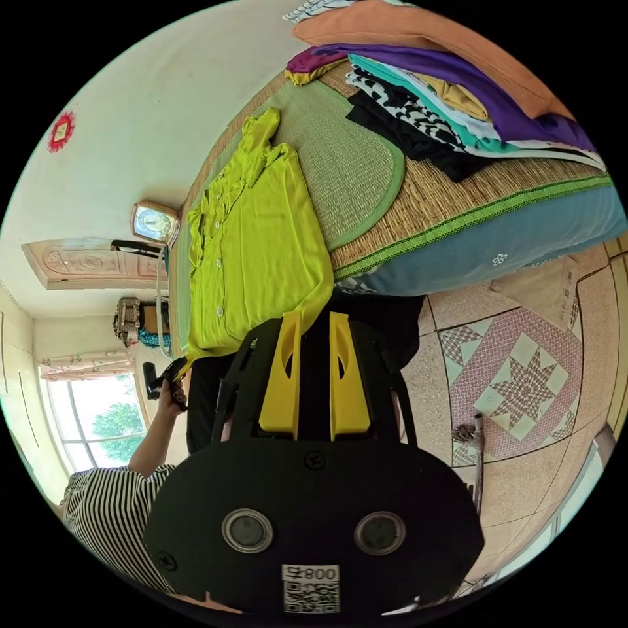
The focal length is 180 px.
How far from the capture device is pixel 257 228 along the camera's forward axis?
0.309 metres

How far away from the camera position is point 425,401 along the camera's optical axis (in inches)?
24.20

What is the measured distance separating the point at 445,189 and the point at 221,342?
1.681 ft

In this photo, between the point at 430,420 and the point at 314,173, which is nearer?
the point at 314,173

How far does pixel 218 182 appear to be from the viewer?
490 millimetres

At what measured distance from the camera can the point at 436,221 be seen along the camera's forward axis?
0.442 ft

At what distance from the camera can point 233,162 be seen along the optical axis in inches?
17.16

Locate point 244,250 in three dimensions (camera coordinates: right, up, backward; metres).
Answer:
(-0.147, 0.138, -0.339)

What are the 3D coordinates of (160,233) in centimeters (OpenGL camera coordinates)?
(-114.2, 62.4, -96.2)

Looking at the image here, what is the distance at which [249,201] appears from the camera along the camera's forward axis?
33.6 centimetres

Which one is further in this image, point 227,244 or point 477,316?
point 477,316

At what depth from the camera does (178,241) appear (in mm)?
916

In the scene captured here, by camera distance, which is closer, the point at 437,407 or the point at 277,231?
the point at 277,231

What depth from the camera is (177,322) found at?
852 mm

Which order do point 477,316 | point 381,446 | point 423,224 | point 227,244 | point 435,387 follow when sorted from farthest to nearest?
point 435,387, point 477,316, point 227,244, point 423,224, point 381,446

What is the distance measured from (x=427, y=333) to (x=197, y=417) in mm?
805

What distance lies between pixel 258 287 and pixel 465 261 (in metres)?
0.296

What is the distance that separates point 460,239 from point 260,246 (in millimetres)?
294

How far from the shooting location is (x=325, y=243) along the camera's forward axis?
213 millimetres

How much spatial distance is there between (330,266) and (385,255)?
6.3cm

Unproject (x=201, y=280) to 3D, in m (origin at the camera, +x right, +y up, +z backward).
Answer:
(-0.387, 0.127, -0.534)

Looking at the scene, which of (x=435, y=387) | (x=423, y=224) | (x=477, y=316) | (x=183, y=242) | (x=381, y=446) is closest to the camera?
(x=381, y=446)

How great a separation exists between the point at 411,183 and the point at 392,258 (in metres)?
0.087
